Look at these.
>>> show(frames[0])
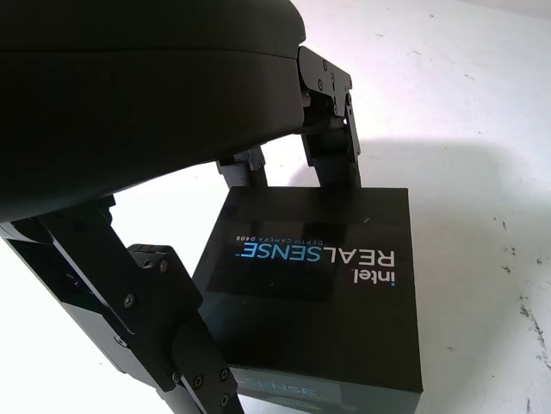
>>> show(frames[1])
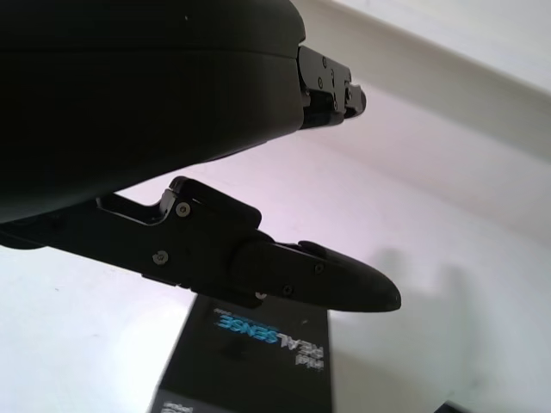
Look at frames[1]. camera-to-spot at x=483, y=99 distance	0.376 m.
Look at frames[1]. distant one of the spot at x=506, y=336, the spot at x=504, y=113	The spot at x=504, y=113.
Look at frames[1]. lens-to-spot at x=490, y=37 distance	0.335 m.
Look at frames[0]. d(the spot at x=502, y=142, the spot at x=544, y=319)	0.184 m.
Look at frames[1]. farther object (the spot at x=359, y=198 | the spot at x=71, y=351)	The spot at x=359, y=198.
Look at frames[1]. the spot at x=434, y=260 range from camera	0.362 m.
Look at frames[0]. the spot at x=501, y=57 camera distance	0.445 m.
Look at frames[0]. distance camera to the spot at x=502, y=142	0.337 m.
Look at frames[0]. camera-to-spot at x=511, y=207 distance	0.286 m.
